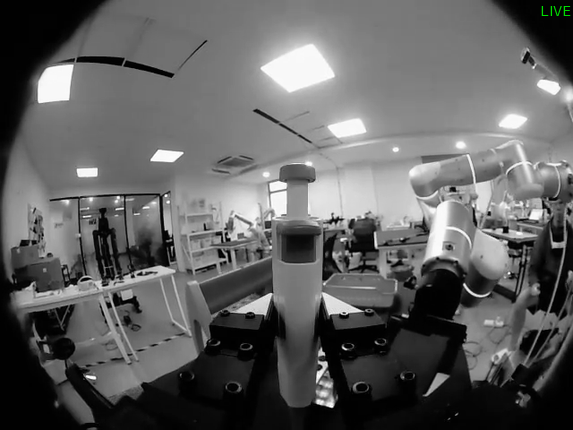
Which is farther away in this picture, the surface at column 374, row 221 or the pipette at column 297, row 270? surface at column 374, row 221
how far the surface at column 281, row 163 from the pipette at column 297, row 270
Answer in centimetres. 477
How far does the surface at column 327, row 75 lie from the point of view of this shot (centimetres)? 153
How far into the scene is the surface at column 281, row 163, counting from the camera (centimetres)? 457
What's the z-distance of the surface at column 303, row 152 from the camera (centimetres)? 421
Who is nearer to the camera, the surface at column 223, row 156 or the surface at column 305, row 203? surface at column 305, row 203
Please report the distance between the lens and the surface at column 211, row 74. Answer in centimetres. 134
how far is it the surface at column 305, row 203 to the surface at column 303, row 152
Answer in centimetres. 445
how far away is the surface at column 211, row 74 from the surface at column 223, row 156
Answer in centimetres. 252
